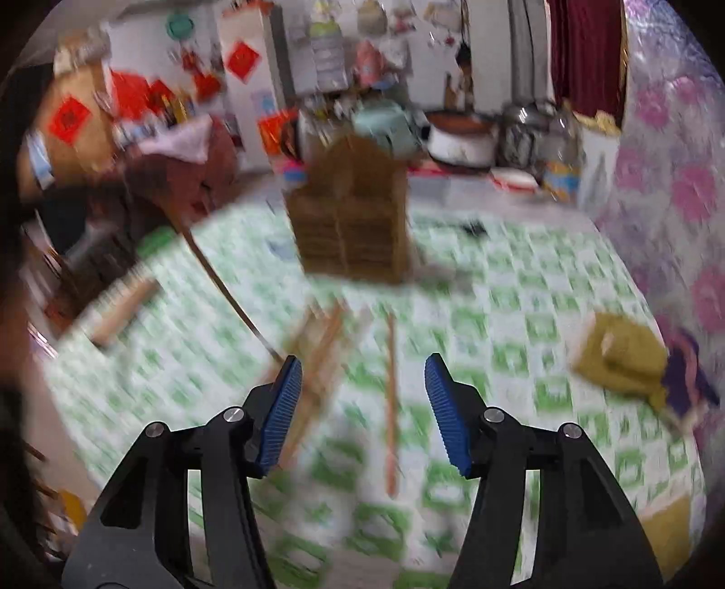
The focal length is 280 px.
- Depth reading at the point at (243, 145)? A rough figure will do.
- 236 centimetres.
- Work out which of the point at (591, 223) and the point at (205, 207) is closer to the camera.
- The point at (591, 223).
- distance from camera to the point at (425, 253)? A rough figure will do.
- 42 centimetres.
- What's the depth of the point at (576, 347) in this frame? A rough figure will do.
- 23 centimetres.
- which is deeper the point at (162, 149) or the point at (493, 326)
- The point at (162, 149).
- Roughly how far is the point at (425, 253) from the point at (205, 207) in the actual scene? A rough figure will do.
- 195 centimetres.
